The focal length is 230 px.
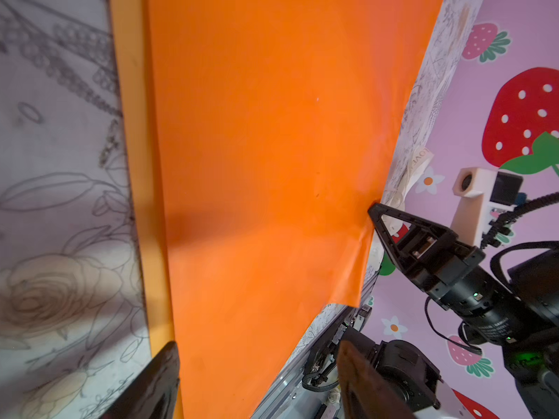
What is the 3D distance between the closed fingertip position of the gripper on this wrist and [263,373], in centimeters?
14.7

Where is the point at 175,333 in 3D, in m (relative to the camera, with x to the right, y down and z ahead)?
(-0.050, 0.056, 0.106)

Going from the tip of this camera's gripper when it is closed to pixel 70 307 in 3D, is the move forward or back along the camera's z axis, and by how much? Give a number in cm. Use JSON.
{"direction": "back", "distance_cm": 2.2}

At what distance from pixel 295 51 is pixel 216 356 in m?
0.161

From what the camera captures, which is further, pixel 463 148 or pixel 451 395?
pixel 463 148

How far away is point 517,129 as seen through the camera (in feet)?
1.727

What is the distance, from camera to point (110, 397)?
92 mm

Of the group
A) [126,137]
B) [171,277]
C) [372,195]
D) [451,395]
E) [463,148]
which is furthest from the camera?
[463,148]

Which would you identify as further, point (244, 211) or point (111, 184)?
point (244, 211)

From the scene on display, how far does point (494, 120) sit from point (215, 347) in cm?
68.5

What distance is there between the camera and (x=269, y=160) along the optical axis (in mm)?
119

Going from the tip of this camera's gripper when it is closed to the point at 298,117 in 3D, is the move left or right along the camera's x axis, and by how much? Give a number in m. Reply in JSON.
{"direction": "right", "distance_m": 0.018}

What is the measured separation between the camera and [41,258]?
0.195 feet

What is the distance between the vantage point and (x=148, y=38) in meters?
0.065

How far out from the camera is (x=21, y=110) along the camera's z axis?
0.049 meters

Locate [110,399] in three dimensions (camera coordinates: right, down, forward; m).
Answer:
(-0.073, 0.077, 0.092)

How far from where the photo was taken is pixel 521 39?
20.45 inches

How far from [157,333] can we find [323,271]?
18.2 cm

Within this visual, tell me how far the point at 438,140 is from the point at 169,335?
680mm

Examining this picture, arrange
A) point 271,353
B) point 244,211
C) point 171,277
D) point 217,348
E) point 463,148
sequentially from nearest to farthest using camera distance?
point 171,277 → point 244,211 → point 217,348 → point 271,353 → point 463,148

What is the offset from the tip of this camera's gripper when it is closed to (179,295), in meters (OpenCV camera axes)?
(-0.037, -0.018, 0.010)

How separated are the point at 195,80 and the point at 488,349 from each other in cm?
76.9

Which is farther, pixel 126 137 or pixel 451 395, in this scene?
pixel 451 395

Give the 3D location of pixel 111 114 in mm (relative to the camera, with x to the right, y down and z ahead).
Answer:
(-47, -25, 63)

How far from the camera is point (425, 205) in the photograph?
616 mm

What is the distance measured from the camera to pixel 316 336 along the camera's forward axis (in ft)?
1.131

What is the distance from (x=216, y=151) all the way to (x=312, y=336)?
0.313 meters
